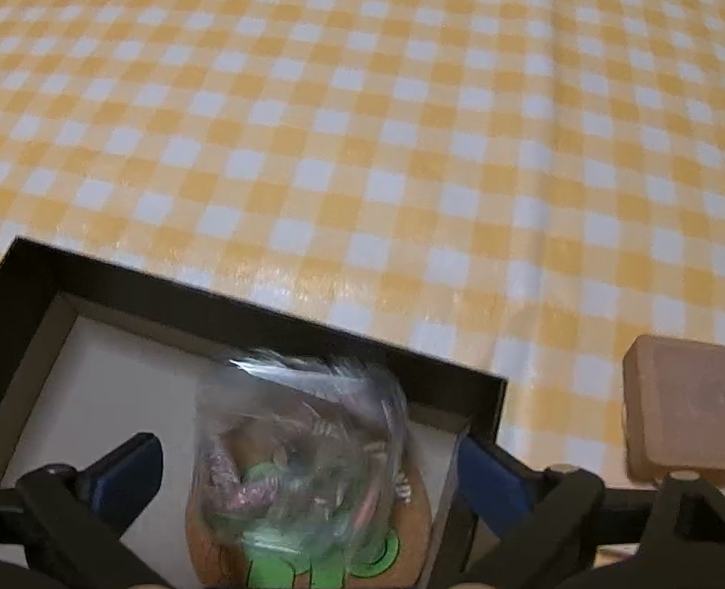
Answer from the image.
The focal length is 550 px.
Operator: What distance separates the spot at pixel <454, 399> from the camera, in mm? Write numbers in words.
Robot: One hundred ninety-five millimetres.
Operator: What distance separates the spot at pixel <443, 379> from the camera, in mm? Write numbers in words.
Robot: One hundred eighty-one millimetres.
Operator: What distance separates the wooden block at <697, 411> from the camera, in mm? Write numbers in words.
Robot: Two hundred four millimetres.
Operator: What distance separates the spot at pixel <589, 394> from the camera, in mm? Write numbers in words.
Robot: Two hundred thirty-two millimetres.
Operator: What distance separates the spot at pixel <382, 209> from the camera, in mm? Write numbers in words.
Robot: Two hundred seventy-seven millimetres.
